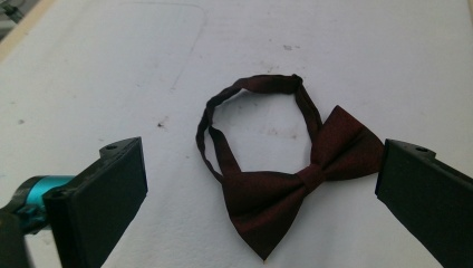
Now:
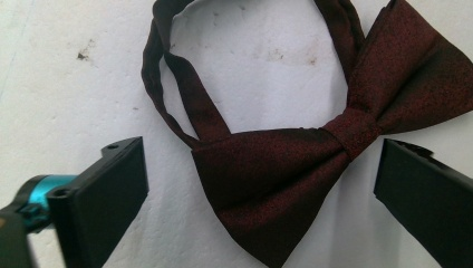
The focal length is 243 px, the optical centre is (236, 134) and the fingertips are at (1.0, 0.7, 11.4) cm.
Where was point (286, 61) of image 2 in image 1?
[278, 136]
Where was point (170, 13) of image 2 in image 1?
[213, 105]
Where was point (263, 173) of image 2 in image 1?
[259, 194]
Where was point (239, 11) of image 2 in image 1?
[253, 106]
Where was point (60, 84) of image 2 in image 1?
[145, 140]
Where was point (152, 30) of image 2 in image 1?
[204, 113]
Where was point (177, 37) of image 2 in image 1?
[216, 118]
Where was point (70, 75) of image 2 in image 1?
[152, 135]
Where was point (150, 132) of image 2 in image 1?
[194, 171]
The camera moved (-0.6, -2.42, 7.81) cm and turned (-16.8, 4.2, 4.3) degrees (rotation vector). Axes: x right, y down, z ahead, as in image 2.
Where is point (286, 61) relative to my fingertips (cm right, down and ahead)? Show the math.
Same point in image 1: (278, 136)
Lens distortion: small
Without the rotation = (278, 136) rotated by (16.8, -4.2, -4.3) degrees = (258, 61)
Parallax in x = 258 − 286 = -28 px
Pixels from centre = 258 − 236 = 22 px
Depth = (focal length × move right − pixels from centre × move ahead) / parallax = (243 × (-0.6) − 22 × 7.81) / (-28) = (-145.8 − 171.82) / (-28) = -317.62 / (-28) = 11.3 cm
Right of the camera = (x − centre x) × depth / focal length = (286 − 236) × 11.3 / 243 = 2.3 cm
Down from the camera = (y − centre y) × depth / focal length = (61 − 134) × 11.3 / 243 = -3.4 cm
Offset = (right, down, depth) − fingertips = (2.3, -3.4, 11.3) − (1.0, 0.7, 11.4) = (1.3, -4.1, -0.1) cm
If I closed now, would that point be between the fingertips? no
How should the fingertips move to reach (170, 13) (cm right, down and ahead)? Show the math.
Same point in image 1: (213, 105)
Lens distortion: small, but the parallax is too slight for a reliable depth
Depth by eye ≈ 12.7 cm
Right of the camera = (x − centre x) × depth / focal length = (170 − 236) × 12.7 / 243 = -3.4 cm
Down from the camera = (y − centre y) × depth / focal length = (13 − 134) × 12.7 / 243 = -6.3 cm
Offset = (right, down, depth) − fingertips = (-3.4, -6.3, 12.7) − (1.0, 0.7, 11.4) = (-4.4, -7.0, 1.3) cm
If I closed now, would that point be between the fingertips? no
